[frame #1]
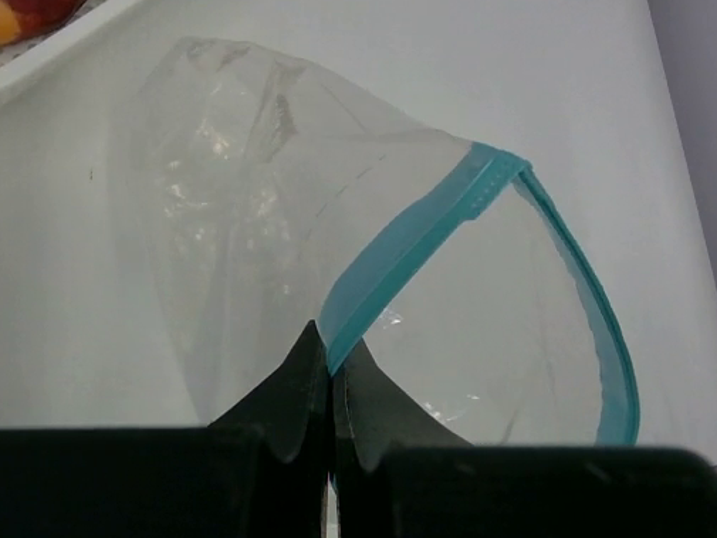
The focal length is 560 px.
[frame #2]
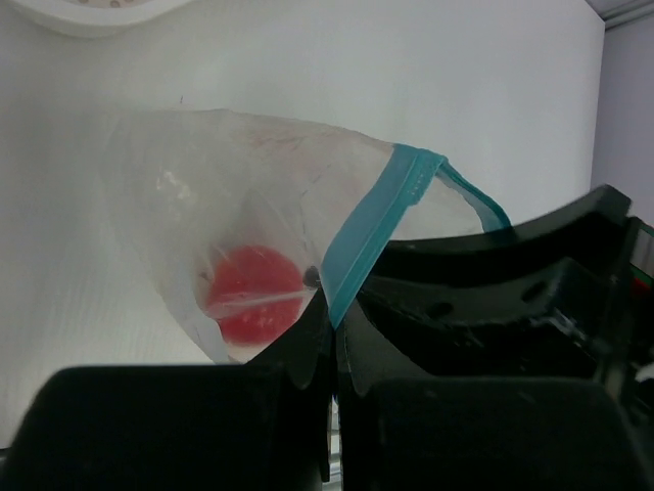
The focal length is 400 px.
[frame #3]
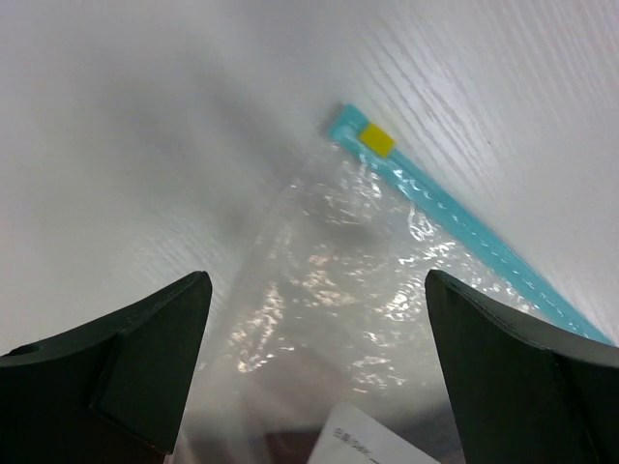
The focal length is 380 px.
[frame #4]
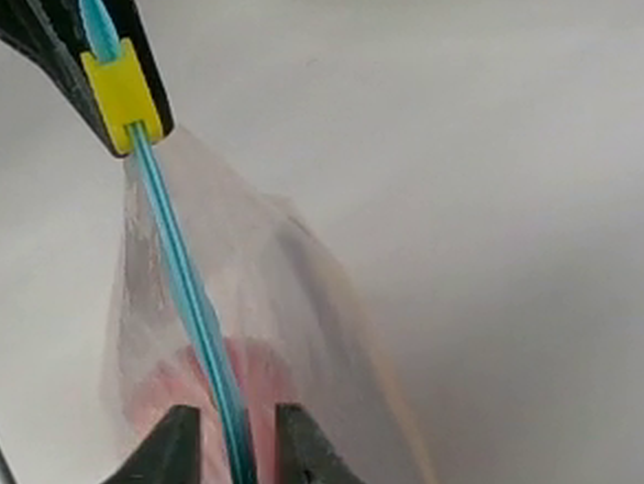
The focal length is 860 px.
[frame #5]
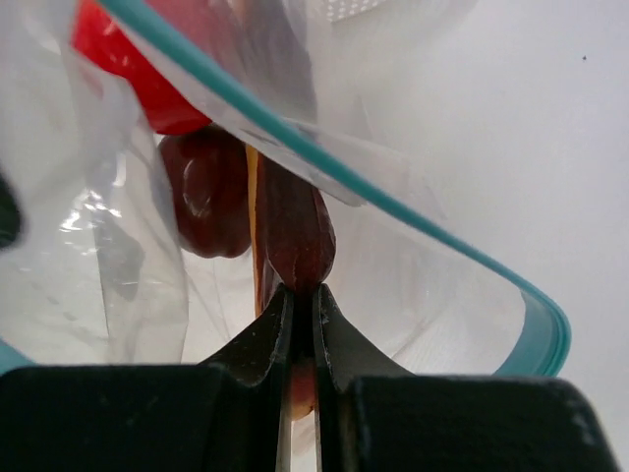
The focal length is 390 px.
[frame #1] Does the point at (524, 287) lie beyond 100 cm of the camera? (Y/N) N.
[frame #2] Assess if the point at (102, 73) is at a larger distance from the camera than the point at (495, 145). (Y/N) N.
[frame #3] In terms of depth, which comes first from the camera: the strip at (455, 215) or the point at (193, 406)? That would be the strip at (455, 215).
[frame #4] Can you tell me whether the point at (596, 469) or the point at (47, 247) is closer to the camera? The point at (596, 469), it seems.
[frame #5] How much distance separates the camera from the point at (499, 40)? Looks like 35.5 cm.
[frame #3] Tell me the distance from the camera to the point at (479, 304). Maybe 10.4 cm.
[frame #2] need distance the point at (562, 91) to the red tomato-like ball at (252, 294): Around 66.7 cm.
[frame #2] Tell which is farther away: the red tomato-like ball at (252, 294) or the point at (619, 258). I think the red tomato-like ball at (252, 294).
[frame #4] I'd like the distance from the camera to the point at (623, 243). The point at (623, 243) sits about 43.4 cm away.
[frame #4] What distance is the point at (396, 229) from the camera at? Close to 46.5 cm.
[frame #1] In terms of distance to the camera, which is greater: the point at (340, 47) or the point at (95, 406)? The point at (340, 47), it's more distant.
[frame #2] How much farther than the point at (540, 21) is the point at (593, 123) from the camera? Roughly 12.0 cm farther from the camera.
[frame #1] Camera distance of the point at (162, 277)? Its depth is about 34.7 cm.
